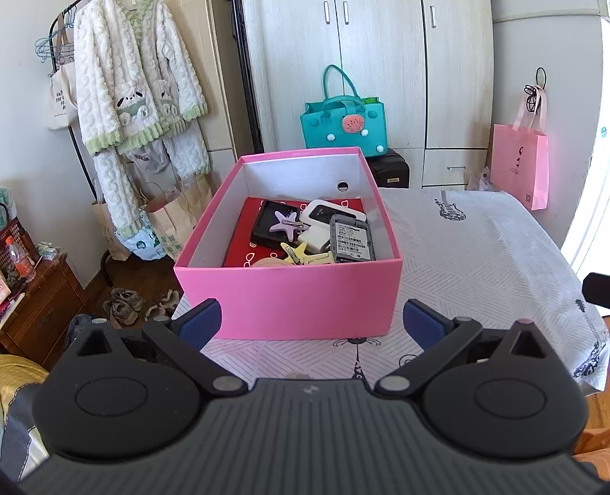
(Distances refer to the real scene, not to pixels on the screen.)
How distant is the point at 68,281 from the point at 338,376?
1.056 metres

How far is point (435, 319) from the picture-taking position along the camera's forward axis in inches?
4.16

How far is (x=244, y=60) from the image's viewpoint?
0.976m

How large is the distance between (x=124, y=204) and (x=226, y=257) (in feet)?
2.462

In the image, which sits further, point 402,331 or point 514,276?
point 514,276

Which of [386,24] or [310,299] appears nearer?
[310,299]

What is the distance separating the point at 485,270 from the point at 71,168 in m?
1.664

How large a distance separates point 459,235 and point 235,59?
1.297 metres

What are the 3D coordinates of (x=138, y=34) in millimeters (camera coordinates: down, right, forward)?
(-734, -621, 704)

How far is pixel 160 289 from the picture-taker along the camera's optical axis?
1306 mm

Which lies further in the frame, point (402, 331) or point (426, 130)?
point (426, 130)

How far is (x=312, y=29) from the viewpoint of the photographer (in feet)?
2.920

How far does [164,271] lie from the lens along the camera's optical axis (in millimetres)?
1424

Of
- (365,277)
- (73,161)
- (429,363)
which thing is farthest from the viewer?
(73,161)

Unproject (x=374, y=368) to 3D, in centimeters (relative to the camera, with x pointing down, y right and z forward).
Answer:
(13.4, 6.6, 26.1)

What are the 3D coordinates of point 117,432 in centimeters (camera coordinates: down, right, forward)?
(3.9, -3.8, 3.7)

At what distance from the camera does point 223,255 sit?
369 millimetres

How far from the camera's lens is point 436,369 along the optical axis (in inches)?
2.47

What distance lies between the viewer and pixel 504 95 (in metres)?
0.936

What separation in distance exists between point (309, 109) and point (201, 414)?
106.5 cm

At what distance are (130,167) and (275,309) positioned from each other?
4.880ft

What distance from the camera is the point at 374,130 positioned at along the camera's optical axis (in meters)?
0.960

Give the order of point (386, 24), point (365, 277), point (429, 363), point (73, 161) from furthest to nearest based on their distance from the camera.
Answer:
point (73, 161) → point (386, 24) → point (365, 277) → point (429, 363)
